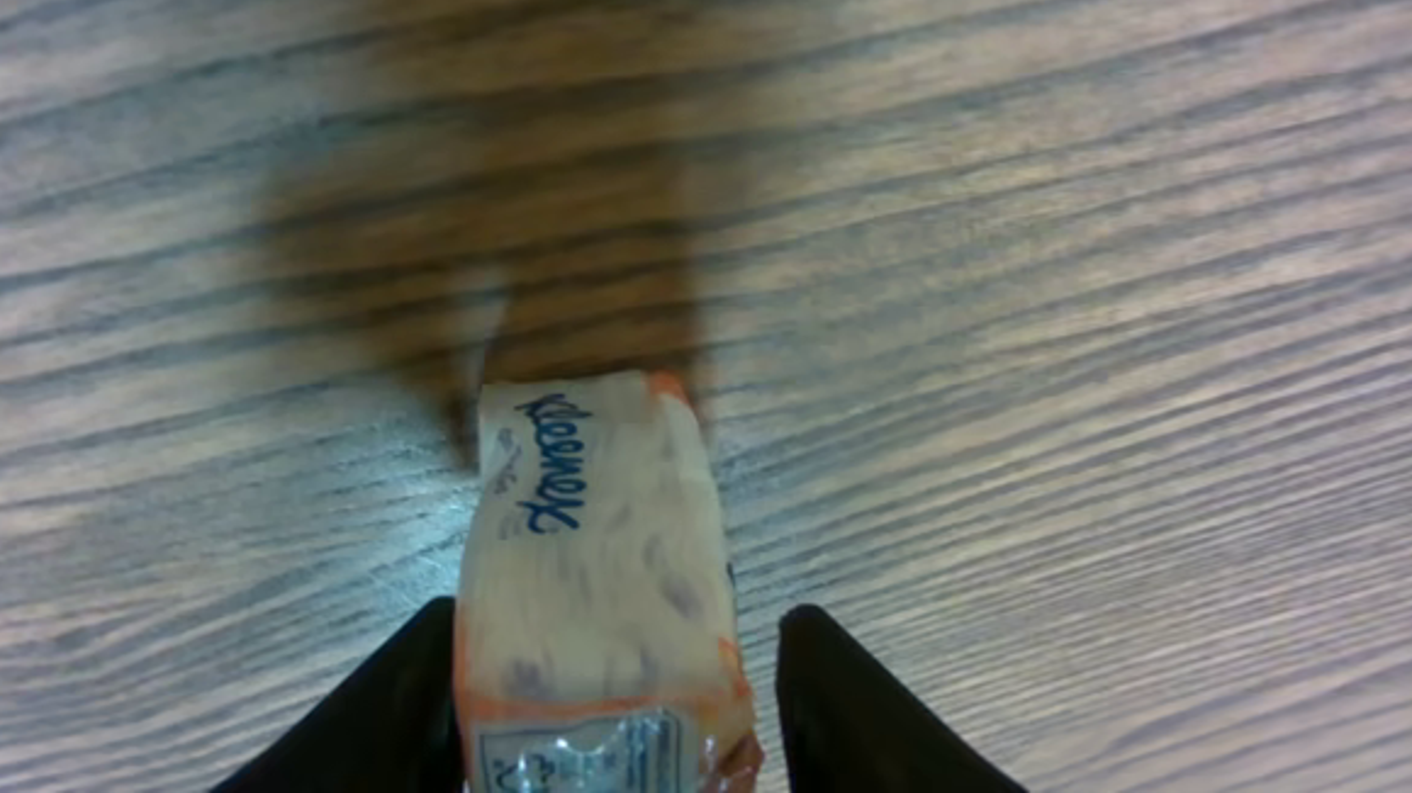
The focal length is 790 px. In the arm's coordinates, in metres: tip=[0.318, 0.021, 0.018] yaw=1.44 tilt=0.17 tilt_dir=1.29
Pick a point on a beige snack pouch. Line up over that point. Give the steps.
Beige snack pouch: pixel (604, 699)
Where the gripper would land: (603, 512)
Error right in the picture ≈ -0.006 m
Error up in the picture ≈ 0.013 m (as if seen from straight overhead; perspective puts the point's pixel below the landing spot)
Picture right, in the arm's axes = (cos(yaw), sin(yaw)) = (cos(1.44), sin(1.44)) = (0.130, 0.991)
Picture up, in the arm's axes = (-sin(yaw), cos(yaw)) = (-0.991, 0.130)
Move = error right · picture right + error up · picture up = -0.006 · (0.130, 0.991) + 0.013 · (-0.991, 0.130) = (-0.014, -0.004) m
New position = tip + move = (0.318, 0.021) + (-0.014, -0.004) = (0.304, 0.017) m
Distance to move = √((-0.014)² + (-0.004)²) = 0.015 m
Lined up before the move (within 0.02 m)? 0.015 < 0.02, so yes
